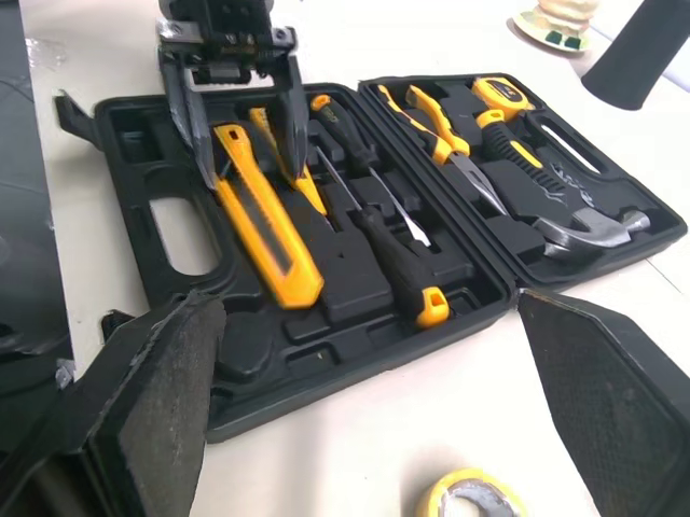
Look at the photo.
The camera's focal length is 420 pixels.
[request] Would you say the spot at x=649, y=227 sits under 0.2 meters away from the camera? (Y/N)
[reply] N
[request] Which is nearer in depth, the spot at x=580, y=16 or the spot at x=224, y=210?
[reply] spot at x=224, y=210
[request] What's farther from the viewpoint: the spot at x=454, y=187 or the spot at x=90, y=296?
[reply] spot at x=454, y=187
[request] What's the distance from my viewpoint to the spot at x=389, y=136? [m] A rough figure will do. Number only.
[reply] 0.31
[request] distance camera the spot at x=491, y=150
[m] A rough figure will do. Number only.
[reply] 0.34
